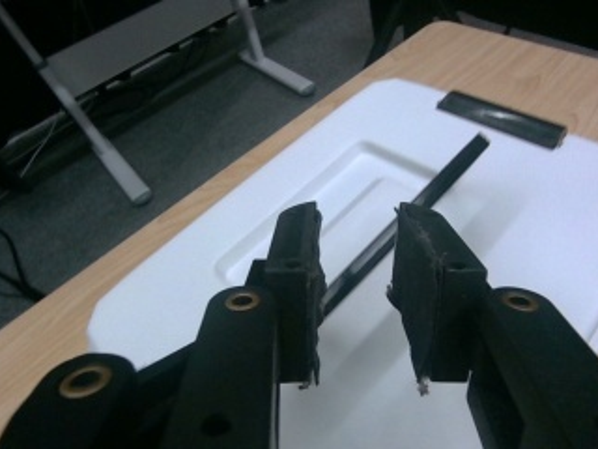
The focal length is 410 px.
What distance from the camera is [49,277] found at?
125.7cm

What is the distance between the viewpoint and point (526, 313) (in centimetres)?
6.7

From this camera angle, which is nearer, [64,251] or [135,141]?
[64,251]

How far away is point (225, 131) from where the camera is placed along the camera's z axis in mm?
1541

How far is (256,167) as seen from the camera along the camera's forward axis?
0.458m

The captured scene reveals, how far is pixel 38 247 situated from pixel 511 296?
1.555 metres

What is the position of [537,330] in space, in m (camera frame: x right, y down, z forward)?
(0.038, 0.017, 0.063)

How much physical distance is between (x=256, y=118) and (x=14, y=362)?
1.301m

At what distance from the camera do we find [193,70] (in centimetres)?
189.3

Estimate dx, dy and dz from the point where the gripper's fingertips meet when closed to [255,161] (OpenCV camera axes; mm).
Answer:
(-64, -79, 352)

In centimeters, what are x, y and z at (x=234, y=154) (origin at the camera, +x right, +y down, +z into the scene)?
(-22.5, -24.7, 144.6)

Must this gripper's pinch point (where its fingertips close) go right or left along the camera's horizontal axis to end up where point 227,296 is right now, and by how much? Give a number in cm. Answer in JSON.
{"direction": "left", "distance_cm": 2.8}

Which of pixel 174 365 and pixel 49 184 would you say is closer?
pixel 174 365

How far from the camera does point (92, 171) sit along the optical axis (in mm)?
1553

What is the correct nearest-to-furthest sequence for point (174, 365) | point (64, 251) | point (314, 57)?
point (174, 365), point (64, 251), point (314, 57)

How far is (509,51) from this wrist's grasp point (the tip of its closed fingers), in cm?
50.8

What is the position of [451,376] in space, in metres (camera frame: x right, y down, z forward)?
(0.031, 0.031, 0.080)

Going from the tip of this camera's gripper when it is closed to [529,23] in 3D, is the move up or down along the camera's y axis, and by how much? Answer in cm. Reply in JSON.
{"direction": "up", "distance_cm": 52.9}

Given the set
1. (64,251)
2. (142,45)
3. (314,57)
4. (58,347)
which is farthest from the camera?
(314,57)

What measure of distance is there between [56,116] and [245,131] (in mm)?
797

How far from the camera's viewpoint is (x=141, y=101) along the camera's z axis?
1.734 meters

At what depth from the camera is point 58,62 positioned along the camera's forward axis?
4.639 ft

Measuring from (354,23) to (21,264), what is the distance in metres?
1.647

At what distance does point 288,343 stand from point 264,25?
221.2 centimetres

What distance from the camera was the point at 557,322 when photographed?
64 millimetres

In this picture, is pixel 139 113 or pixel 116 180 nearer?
pixel 116 180

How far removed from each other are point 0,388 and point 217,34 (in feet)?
6.638
